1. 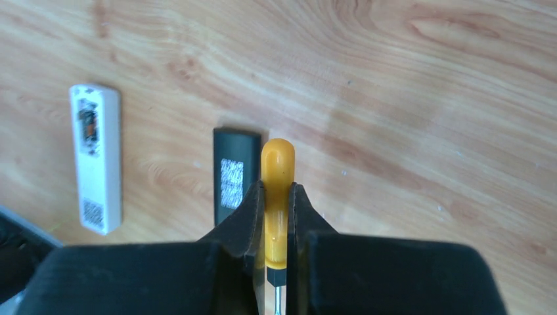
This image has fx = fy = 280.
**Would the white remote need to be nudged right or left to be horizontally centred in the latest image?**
right

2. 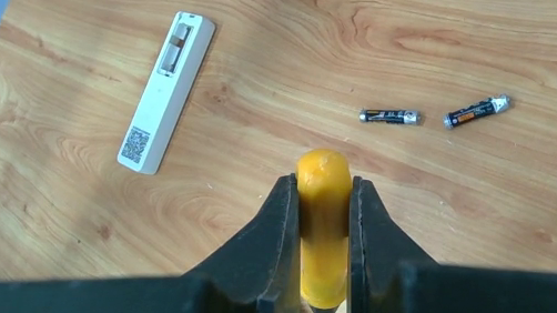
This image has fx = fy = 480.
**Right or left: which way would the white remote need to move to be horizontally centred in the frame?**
right

